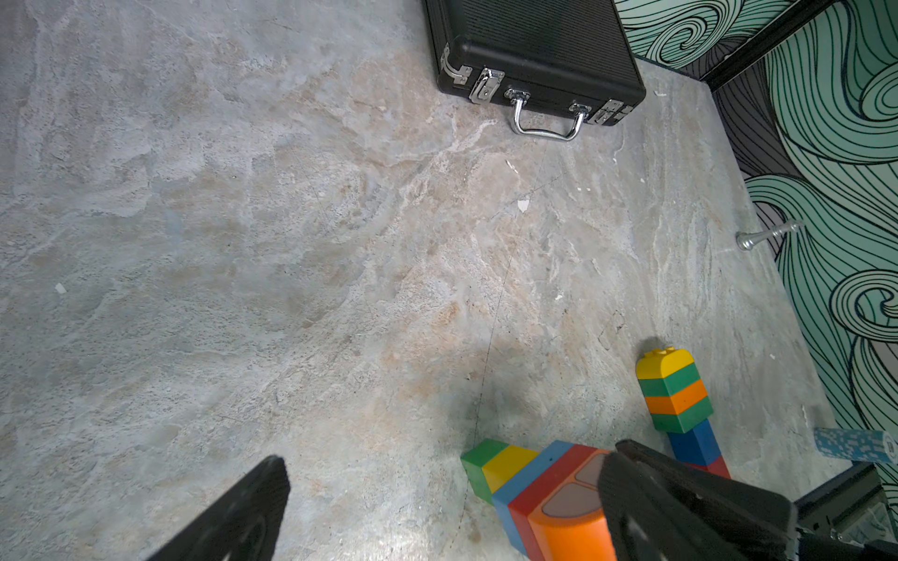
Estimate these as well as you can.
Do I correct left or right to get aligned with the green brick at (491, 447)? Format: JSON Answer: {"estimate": "right"}
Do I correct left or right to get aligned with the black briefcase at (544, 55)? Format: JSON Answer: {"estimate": "right"}
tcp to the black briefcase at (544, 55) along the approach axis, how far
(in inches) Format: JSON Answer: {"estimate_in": 15.1}
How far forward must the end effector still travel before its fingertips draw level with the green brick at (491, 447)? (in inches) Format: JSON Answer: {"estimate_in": 4.7}
